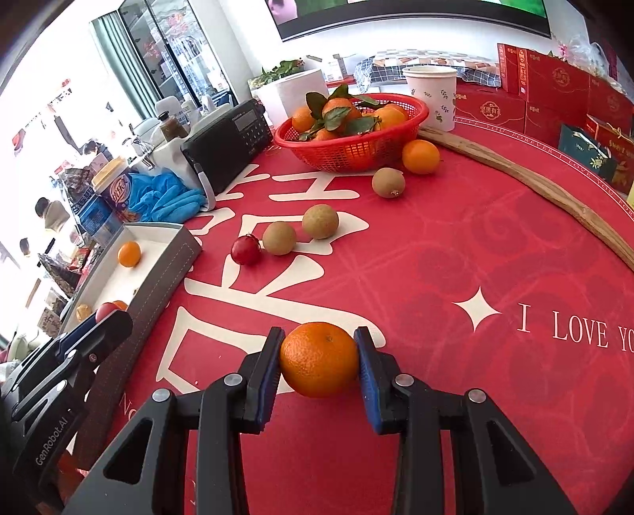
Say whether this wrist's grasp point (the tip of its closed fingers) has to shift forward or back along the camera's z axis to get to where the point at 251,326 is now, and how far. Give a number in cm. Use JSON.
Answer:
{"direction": "forward", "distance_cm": 2.8}

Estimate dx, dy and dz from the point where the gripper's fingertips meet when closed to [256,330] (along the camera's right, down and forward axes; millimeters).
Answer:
(-43, 3, 25)

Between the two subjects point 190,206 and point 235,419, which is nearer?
point 235,419

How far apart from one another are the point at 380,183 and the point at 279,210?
0.10 metres

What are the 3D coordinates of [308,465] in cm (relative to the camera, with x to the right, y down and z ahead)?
(-0.6, 9.8, 9.5)

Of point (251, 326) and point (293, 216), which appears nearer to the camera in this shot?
point (251, 326)

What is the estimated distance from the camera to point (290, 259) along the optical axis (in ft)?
0.60

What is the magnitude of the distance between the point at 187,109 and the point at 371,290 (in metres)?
0.35

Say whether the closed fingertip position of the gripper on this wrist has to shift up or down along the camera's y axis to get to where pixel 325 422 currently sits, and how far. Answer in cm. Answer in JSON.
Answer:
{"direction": "down", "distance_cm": 4.1}

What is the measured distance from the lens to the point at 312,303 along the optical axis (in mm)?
155

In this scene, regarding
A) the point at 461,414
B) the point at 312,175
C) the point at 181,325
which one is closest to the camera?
the point at 461,414

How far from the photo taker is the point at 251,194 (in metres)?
0.27

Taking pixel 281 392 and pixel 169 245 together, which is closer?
pixel 281 392

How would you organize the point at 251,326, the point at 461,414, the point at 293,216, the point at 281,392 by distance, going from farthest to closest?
the point at 293,216, the point at 251,326, the point at 281,392, the point at 461,414

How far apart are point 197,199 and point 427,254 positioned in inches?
10.75

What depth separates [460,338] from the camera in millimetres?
112

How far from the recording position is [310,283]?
16.5 centimetres

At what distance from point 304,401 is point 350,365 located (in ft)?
0.14

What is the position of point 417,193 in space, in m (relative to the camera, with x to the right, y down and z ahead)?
(0.083, -0.066, 0.188)

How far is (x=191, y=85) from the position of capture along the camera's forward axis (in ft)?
4.90

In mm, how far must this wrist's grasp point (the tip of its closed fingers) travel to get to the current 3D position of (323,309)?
25

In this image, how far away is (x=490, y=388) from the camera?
0.297 feet

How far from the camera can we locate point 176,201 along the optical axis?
0.909 feet

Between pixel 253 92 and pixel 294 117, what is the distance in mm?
1896

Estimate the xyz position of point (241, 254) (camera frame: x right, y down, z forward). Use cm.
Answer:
(-6.0, -1.3, 18.2)

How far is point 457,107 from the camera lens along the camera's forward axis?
2.796 ft

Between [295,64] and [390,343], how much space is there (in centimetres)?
196.5
